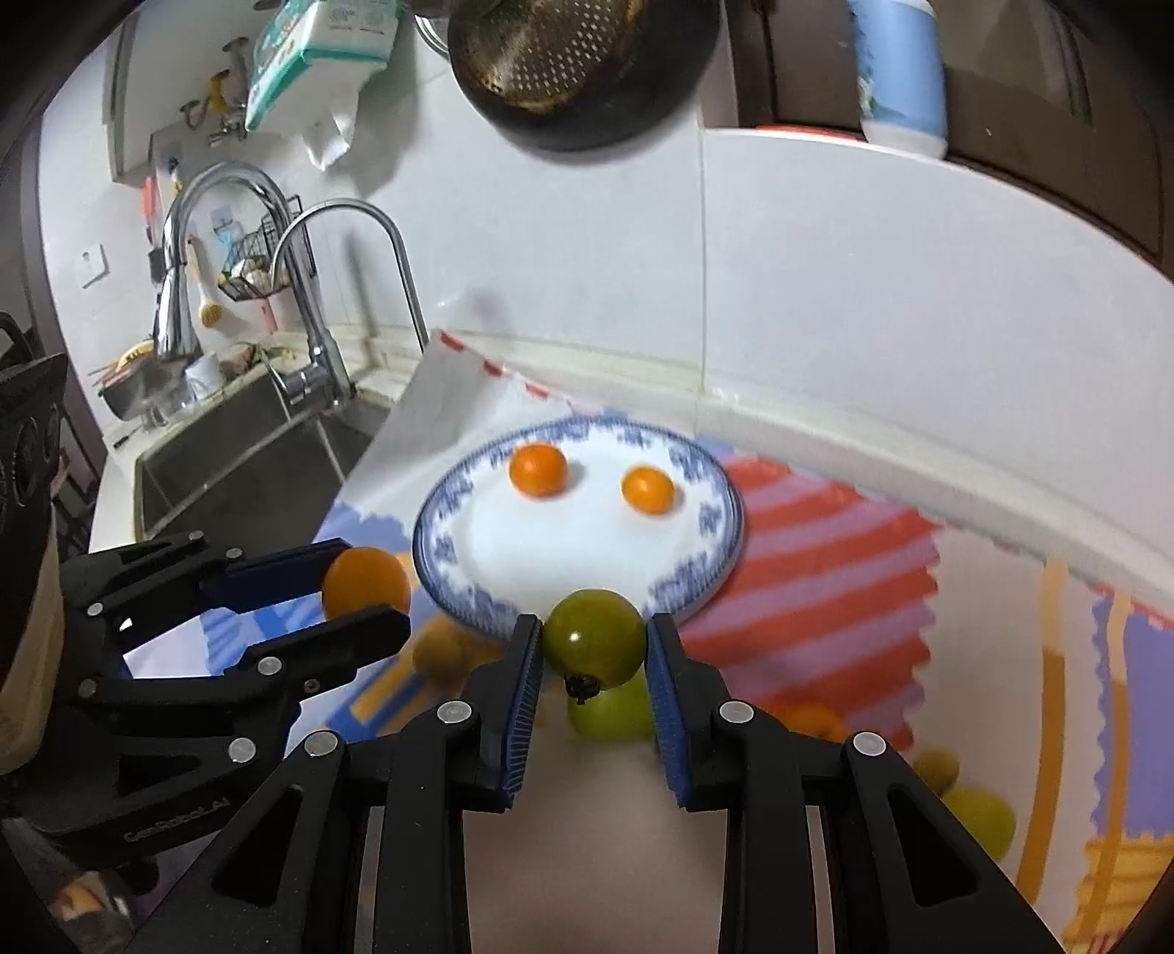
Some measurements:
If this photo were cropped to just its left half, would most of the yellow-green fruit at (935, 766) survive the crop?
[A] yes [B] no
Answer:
B
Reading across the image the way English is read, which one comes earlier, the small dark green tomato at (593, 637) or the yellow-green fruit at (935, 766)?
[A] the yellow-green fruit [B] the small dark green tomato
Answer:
B
